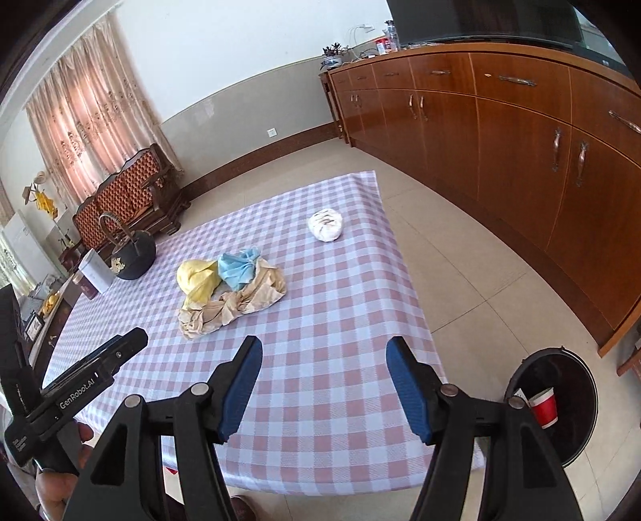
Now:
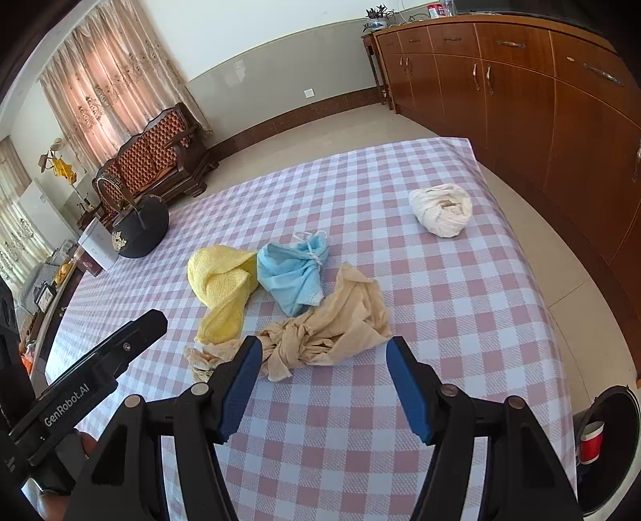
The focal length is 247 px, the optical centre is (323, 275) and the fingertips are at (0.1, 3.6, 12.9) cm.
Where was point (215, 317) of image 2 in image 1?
[195, 292]
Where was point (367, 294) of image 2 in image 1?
[274, 274]
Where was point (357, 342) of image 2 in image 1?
[265, 296]
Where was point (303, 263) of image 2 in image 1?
[243, 264]
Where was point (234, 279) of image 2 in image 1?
[205, 274]
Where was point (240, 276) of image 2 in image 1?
[208, 272]
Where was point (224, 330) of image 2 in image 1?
[200, 300]
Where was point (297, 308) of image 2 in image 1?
[239, 286]
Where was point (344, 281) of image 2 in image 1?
[260, 267]
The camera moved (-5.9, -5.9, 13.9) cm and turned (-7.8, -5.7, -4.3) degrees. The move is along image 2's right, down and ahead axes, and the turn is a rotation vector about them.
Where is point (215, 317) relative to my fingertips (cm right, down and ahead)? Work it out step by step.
Same point in image 1: (195, 292)
Lens distortion: significant, but it mostly cancels in the depth
Corrected for the turn = (195, 292) rotated by (7.8, 5.7, 4.3) degrees = (225, 250)
Disparity in y = 250 - 317 = -67 px
Pixels from centre = 250 - 275 = -25 px
Depth = (focal length * move down - pixels from centre * move ahead) / disparity = (247 * (-5.9) - (-25) * 13.9) / (-67) = (-1457.3 - (-347.5)) / (-67) = -1109.8 / (-67) = 16.6 cm
Right of the camera: about -7.8 cm
Down from the camera: about 3.0 cm
From the fingertips = (right, down, depth) - fingertips = (-7.8, 3.0, 16.6) - (0.1, 3.6, 12.9) = (-7.9, -0.6, 3.7) cm
Is that point where the fingertips would close? no
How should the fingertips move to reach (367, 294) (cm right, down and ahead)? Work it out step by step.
Same point in image 1: (274, 274)
Lens distortion: small
Corrected for the turn = (274, 274) rotated by (7.8, 5.7, 4.3) degrees = (300, 238)
Disparity in x = 300 - 367 = -67 px
Pixels from centre = 300 - 323 = -23 px
Depth = (focal length * move right - pixels from centre * move ahead) / disparity = (247 * (-5.9) - (-23) * 13.9) / (-67) = (-1457.3 - (-319.7)) / (-67) = -1137.6 / (-67) = 17.0 cm
Right of the camera = (x - centre x) * depth / focal length = (367 - 323) * 17.0 / 247 = 3.0 cm
Down from the camera = (y - centre y) * depth / focal length = (294 - 275) * 17.0 / 247 = 1.3 cm
From the fingertips = (right, down, depth) - fingertips = (3.0, 1.3, 17.0) - (0.1, 3.6, 12.9) = (2.9, -2.3, 4.1) cm
Is that point where the fingertips would close? no
